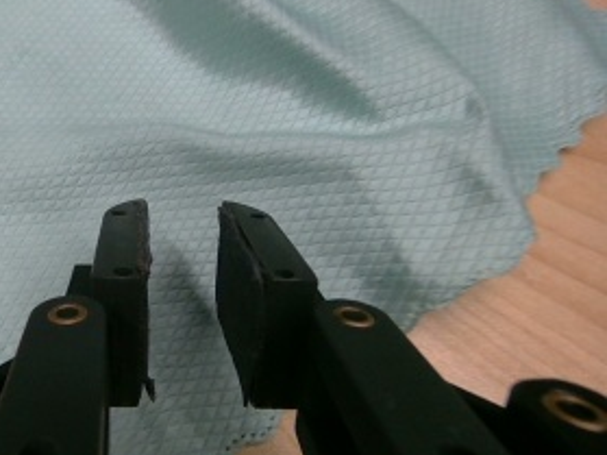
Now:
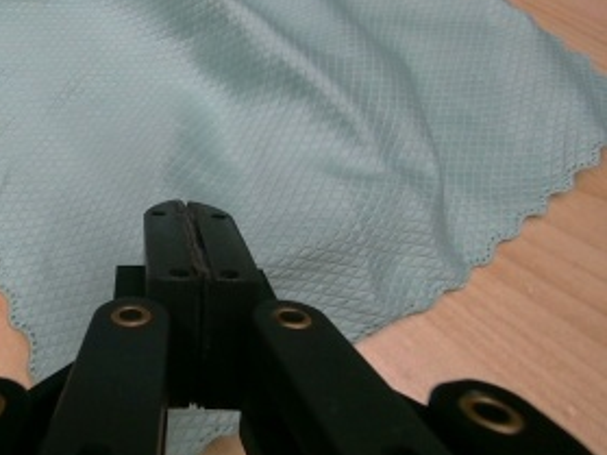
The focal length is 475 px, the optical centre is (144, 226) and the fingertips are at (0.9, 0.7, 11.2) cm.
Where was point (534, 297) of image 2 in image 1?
[534, 283]
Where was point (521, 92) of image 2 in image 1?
[511, 36]
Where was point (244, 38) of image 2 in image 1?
out of view
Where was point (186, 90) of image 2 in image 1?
[158, 56]
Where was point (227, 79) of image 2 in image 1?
[204, 40]
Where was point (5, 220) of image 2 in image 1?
out of view
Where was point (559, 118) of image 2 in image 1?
[557, 62]
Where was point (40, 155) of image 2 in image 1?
out of view
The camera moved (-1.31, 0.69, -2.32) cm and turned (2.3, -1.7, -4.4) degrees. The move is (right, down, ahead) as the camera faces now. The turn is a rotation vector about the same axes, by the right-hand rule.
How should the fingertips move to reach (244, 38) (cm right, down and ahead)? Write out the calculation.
Same point in image 1: out of view, so can't triangulate
Depth ≈ 17.8 cm
Right of the camera = (x − centre x) × depth / focal length = (244 − 144) × 17.8 / 475 = 3.7 cm
Down from the camera = (y − centre y) × depth / focal length = (38 − 226) × 17.8 / 475 = -7.0 cm
From the fingertips = (right, down, depth) − fingertips = (3.7, -7.0, 17.8) − (0.9, 0.7, 11.2) = (2.8, -7.7, 6.6) cm
Is that point where the fingertips would close? no
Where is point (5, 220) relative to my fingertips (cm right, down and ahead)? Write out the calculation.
Same point in image 1: out of view, so can't triangulate
Depth ≈ 14.8 cm
Right of the camera = (x − centre x) × depth / focal length = (5 − 144) × 14.8 / 475 = -4.3 cm
Down from the camera = (y − centre y) × depth / focal length = (220 − 226) × 14.8 / 475 = -0.2 cm
From the fingertips = (right, down, depth) − fingertips = (-4.3, -0.2, 14.8) − (0.9, 0.7, 11.2) = (-5.2, -0.9, 3.6) cm
Is that point where the fingertips would close? no
